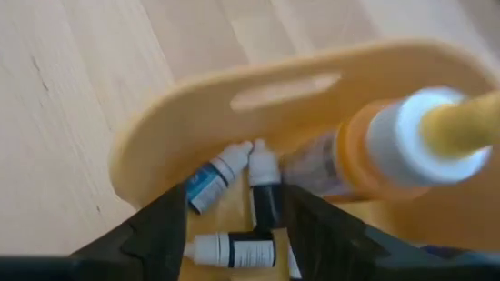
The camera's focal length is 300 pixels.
**Which way, left or right, should the tan-orange tray at (191, 109) be dragged across the image to reach the larger orange-tipped bottle at (391, 145)?**
right

**Which vertical direction in the image leads the gripper away from the larger orange-tipped bottle at (391, 145)?**
down

